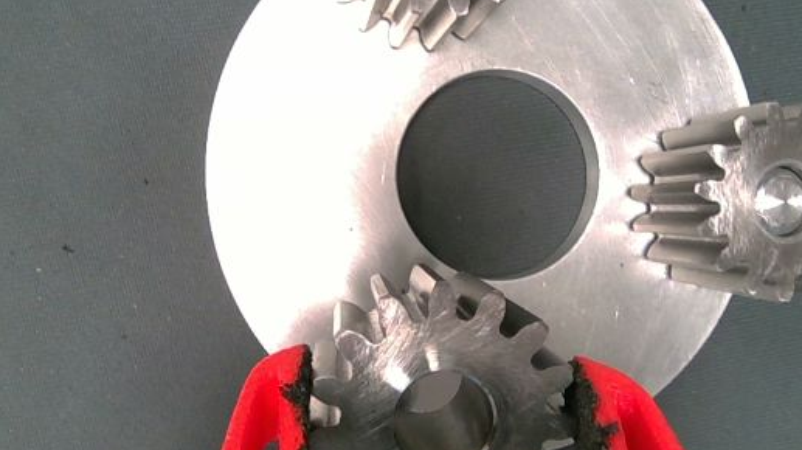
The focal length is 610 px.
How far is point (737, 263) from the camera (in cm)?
11.9
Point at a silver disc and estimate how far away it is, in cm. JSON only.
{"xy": [608, 31], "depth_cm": 14.5}
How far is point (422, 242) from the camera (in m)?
0.147
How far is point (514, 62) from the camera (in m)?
0.141
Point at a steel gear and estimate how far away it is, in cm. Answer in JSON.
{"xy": [450, 419], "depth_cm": 9.6}
